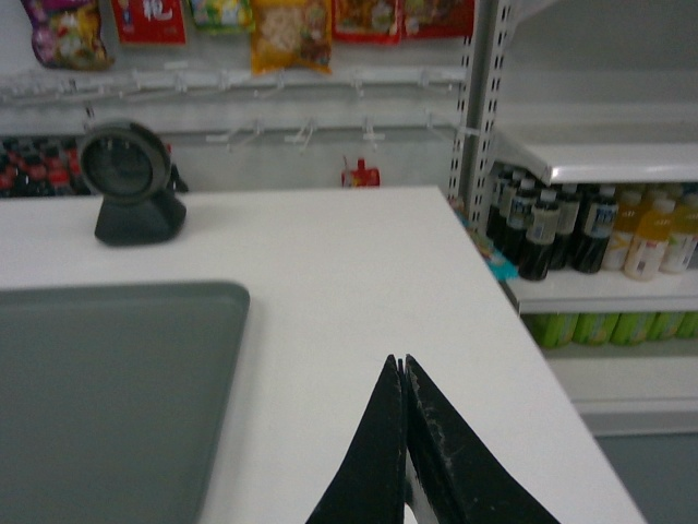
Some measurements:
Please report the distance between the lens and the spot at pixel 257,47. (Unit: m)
approx. 0.988 meters
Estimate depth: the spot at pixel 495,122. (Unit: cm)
approx. 111.1 centimeters
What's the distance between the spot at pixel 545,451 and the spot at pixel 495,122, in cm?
approx. 99.7 centimeters
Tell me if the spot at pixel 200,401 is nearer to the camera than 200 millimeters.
no
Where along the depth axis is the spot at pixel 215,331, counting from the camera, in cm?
approx. 37.6 centimeters
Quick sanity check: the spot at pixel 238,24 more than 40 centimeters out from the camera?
yes
